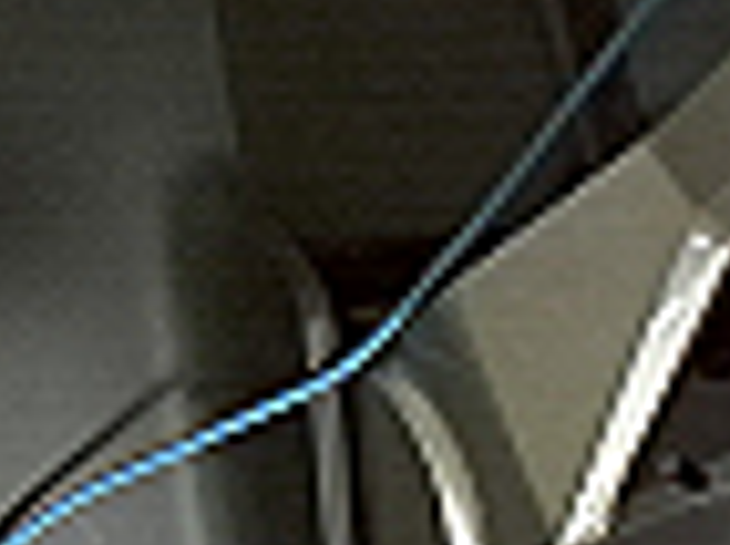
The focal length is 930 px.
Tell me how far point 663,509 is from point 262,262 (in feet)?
0.450

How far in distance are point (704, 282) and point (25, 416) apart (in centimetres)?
19.8

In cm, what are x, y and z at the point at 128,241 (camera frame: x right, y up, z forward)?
(-7.9, 1.0, 30.5)

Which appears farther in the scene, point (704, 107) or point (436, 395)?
point (436, 395)

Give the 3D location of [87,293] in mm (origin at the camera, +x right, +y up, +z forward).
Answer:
(-92, -7, 298)

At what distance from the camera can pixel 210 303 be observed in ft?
1.021

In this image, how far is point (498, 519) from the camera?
10.57 inches

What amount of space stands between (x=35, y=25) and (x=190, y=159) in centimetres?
6.8

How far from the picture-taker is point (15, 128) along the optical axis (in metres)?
0.290

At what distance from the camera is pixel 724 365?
0.241 m

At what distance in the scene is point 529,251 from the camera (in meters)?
0.258

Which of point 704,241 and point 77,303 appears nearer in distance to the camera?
point 704,241

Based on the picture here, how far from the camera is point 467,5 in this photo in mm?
435

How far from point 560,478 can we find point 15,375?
16.5 cm

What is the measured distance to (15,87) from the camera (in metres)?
0.291

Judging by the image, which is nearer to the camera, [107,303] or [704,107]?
[704,107]

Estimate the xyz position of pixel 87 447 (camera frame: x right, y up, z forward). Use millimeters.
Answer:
(-91, -57, 296)

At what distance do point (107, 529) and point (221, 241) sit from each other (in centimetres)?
10.2

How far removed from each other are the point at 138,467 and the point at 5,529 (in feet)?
0.151

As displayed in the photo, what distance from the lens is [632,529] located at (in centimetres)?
28.7

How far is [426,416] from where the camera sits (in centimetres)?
27.7
